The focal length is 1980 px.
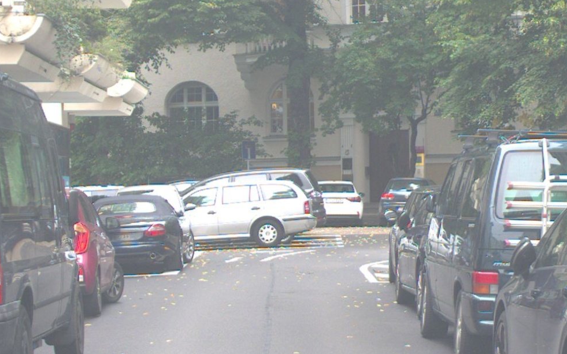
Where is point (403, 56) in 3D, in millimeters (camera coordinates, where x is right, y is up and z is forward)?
(3567, 3562, 58773)

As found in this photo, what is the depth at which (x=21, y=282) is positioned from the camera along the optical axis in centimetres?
1285

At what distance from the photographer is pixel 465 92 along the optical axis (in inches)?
2260

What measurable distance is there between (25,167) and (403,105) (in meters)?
47.3

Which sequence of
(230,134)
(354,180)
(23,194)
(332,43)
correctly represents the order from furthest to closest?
(332,43) → (230,134) → (354,180) → (23,194)

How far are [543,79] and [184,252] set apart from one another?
2434 cm

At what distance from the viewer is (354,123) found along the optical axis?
2778 inches

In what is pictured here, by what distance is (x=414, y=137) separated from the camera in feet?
204

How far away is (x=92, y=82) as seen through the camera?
39.0m

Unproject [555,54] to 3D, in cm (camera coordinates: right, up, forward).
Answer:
(754, 337, 5491)

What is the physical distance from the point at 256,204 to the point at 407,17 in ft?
91.1

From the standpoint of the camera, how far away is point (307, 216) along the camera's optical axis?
139ft

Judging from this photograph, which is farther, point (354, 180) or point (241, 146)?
point (241, 146)

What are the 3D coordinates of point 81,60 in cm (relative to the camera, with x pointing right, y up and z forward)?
(-321, 184, 3145)

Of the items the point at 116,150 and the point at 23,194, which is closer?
the point at 23,194

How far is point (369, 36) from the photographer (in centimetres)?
6953

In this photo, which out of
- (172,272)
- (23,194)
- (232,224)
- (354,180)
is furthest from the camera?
(354,180)

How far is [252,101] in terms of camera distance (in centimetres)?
7273

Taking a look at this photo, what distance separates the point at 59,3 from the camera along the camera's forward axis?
30.7 meters

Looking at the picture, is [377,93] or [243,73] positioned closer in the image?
[377,93]

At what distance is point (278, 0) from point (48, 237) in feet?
159

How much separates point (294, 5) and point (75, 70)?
37.7m

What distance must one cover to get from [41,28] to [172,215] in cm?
401
